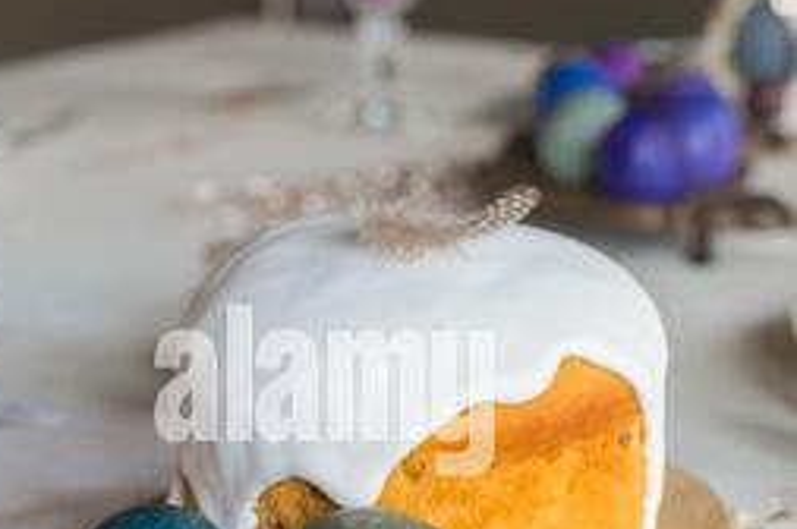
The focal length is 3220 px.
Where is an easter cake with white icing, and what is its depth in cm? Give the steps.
Location: (533, 395)
Endpoints: (218, 363), (659, 451)
Size in pixels = sqrt((659 - 218)^2 + (451 - 363)^2) = 450 px
Actual size: about 13.0 cm
Distance = focal length * actual size / size in pixels = 3220 * 13.0 / 450 = 93.0 cm
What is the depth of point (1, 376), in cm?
121.6
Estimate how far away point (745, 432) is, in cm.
114.1
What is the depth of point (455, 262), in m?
0.94
